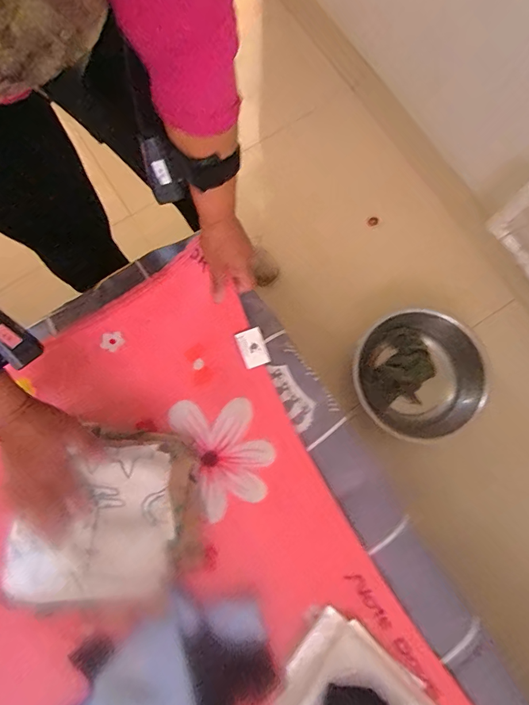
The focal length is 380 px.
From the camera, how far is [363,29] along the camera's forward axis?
1065 millimetres

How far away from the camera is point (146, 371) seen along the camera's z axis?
529mm

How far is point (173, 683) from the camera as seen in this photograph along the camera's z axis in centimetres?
46.2

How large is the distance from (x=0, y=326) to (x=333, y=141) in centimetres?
118.4

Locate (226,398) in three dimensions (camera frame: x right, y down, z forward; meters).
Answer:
(-0.051, 0.063, 0.521)

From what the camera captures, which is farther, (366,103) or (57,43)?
(366,103)

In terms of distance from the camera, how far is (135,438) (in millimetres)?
497

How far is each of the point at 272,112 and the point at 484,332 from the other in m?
0.980

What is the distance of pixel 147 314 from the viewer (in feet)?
1.724

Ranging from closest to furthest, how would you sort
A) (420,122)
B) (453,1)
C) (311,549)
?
(311,549)
(453,1)
(420,122)

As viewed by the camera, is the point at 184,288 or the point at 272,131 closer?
the point at 184,288

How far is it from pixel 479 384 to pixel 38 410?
92.6 centimetres

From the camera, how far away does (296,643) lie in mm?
492

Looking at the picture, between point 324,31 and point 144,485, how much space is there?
136.4 cm

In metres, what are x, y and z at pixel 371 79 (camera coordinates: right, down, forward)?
(0.318, -0.813, 1.146)

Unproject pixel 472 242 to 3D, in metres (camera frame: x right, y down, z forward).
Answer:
(0.579, -0.307, 1.073)

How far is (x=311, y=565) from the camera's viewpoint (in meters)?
0.506

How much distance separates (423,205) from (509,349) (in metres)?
0.488

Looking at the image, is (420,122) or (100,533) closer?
(100,533)

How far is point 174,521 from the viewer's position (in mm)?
491

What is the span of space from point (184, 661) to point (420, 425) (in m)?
0.705

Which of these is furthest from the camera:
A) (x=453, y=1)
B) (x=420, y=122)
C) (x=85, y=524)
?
(x=420, y=122)

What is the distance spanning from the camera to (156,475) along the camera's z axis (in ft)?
1.481
